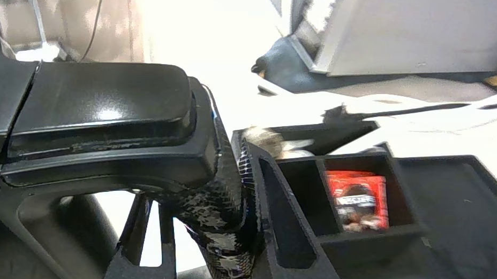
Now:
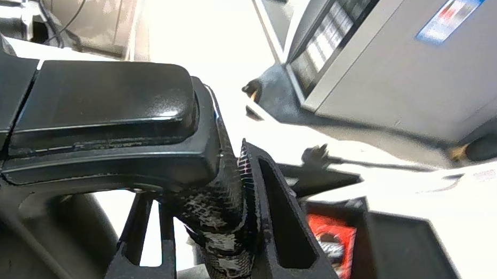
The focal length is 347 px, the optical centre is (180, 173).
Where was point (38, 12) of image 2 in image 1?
[57, 49]
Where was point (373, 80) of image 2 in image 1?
[379, 28]
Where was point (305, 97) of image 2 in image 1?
[314, 61]
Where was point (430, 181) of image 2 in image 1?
[469, 116]
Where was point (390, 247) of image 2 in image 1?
[433, 191]
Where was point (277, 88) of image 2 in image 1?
[283, 60]
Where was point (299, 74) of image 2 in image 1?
[302, 41]
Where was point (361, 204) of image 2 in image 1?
[382, 151]
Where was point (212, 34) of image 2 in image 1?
[214, 26]
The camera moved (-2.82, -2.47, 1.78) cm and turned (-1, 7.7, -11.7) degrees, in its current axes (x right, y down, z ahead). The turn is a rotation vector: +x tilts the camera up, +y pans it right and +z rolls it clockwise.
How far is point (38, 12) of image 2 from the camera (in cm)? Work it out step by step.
Match in image 1: (57, 49)
Lens distortion: small
With the camera's turn undone = (57, 49) rotated by (1, -7.7, 11.7) degrees = (32, 6)
Parallax in x = 32 - 38 = -6 px, too small to triangulate
Estimated depth ~ 122.3 cm
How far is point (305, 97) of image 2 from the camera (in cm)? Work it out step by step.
Match in image 1: (314, 61)
Lens distortion: small
With the camera's turn undone = (314, 61) rotated by (1, -7.7, 11.7) degrees = (283, 83)
Parallax in x = 283 - 305 = -22 px
Pixels from centre = 283 - 180 = 103 px
Depth = (focal length * move right - pixels from centre * move ahead) / parallax = (347 * (-2.82) - 103 * 1.78) / (-22) = (-978.54 - 183.34) / (-22) = -1161.88 / (-22) = 52.8 cm
